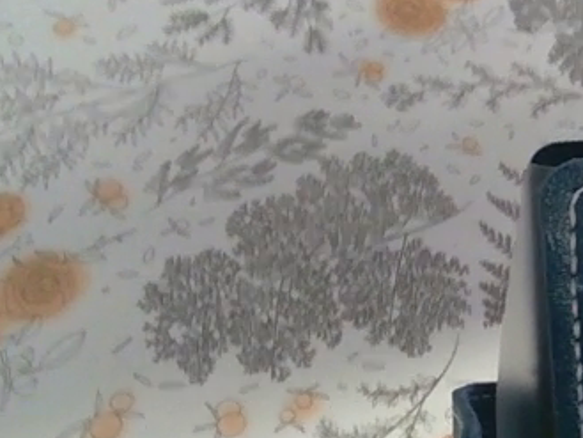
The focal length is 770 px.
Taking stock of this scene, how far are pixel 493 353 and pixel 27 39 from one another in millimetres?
271

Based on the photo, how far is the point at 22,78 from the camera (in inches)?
15.71

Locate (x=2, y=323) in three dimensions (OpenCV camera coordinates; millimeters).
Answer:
(-113, 43, 339)

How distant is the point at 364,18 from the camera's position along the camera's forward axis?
42.9 cm

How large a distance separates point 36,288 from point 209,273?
0.227ft

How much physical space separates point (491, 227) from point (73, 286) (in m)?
0.189

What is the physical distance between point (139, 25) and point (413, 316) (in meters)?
0.206

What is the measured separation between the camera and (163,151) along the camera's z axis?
0.382m

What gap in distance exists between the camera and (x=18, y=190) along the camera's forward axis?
0.369 meters

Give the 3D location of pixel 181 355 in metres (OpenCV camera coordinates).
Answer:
(-0.043, 0.057, 0.332)

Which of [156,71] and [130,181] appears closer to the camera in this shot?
[130,181]

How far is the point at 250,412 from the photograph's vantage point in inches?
12.61

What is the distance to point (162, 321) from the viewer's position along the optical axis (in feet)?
1.113

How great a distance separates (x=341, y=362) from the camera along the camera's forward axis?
1.088ft

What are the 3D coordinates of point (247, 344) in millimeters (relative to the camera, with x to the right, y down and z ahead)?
(-17, 54, 335)

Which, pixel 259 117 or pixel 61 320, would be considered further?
pixel 259 117

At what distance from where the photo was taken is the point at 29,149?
0.380 metres

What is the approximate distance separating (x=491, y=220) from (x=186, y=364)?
157 mm

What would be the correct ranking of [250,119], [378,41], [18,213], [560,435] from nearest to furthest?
[560,435] < [18,213] < [250,119] < [378,41]

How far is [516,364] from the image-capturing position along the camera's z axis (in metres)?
0.108

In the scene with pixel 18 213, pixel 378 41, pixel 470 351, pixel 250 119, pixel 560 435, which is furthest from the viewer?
pixel 378 41

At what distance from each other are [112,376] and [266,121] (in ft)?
0.465

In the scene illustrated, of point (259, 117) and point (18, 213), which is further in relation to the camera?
point (259, 117)
